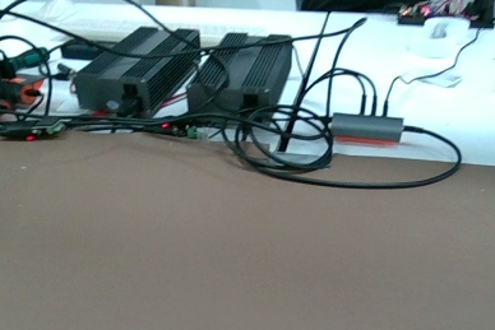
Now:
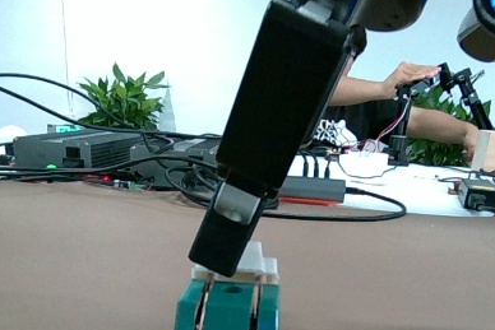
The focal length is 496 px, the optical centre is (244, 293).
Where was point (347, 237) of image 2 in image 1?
[391, 222]
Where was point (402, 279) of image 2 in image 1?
[428, 299]
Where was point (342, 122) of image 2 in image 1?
out of view
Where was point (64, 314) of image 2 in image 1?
out of view
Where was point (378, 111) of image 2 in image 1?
out of view
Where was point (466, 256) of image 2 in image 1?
out of view
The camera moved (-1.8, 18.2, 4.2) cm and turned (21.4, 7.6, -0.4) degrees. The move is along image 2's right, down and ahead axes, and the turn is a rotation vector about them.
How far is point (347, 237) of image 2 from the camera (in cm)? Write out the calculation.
Match in image 1: (391, 222)
Lens distortion: small
With the camera's turn undone = (391, 222) rotated by (-21.4, -7.6, 0.4) degrees = (323, 410)
Parallax in y = 410 - 237 = 173 px
Pixels from centre = 410 - 293 = 117 px
Depth = (focal length * move down - pixels from centre * move ahead) / parallax = (496 * 18.2 - 117 * 4.2) / 173 = (9027.2 - 491.4) / 173 = 8535.8 / 173 = 49.3 cm
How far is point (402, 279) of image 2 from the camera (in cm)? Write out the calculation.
Match in image 1: (428, 299)
Lens distortion: small
With the camera's turn undone = (428, 299) rotated by (-21.4, -7.6, 0.4) degrees = (366, 491)
Parallax in y = 491 - 279 = 212 px
Pixels from centre = 491 - 293 = 198 px
Depth = (focal length * move down - pixels from centre * move ahead) / parallax = (496 * 18.2 - 198 * 4.2) / 212 = (9027.2 - 831.6) / 212 = 8195.6 / 212 = 38.7 cm
